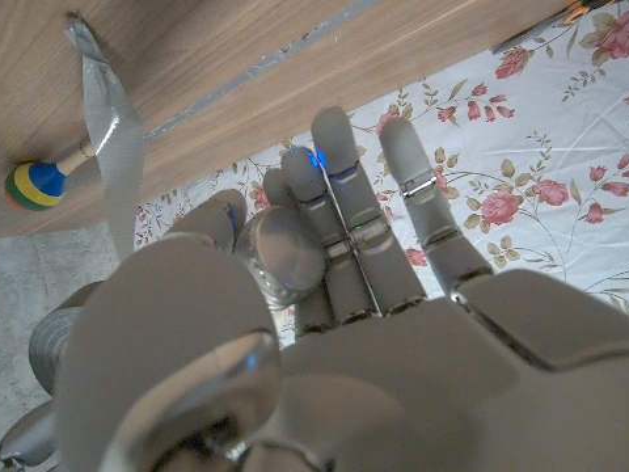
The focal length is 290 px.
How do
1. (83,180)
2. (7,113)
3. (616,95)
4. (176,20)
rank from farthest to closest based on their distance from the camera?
(83,180), (616,95), (7,113), (176,20)

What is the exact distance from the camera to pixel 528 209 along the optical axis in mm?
469

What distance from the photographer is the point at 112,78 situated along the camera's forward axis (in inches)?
9.55

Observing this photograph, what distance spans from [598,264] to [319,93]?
0.457 metres

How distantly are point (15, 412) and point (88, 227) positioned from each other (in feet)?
1.553

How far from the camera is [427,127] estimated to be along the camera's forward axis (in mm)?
509

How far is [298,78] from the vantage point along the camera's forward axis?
36.7cm

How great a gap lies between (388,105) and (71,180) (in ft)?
1.814

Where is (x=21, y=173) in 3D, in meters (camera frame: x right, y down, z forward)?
(-0.368, -0.072, 0.341)

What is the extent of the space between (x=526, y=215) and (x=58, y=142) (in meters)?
0.652

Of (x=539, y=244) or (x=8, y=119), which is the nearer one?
(x=8, y=119)

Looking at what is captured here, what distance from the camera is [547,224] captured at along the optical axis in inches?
18.22

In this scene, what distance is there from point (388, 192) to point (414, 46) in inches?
8.59

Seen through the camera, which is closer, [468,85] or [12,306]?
[468,85]

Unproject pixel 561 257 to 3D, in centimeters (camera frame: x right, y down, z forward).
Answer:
(36.4, 3.0, 46.1)

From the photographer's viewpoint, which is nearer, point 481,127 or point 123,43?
point 123,43

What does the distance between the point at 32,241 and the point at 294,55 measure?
2.890ft

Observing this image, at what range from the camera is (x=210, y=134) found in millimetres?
454

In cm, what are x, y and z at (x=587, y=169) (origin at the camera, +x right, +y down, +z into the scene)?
(37.8, -8.4, 43.8)

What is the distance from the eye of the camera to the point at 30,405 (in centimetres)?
67.2

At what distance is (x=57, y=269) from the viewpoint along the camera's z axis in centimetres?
77.8

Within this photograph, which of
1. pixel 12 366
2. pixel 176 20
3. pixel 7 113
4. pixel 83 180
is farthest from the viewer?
pixel 12 366

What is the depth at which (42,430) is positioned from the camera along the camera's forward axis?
8.94 inches
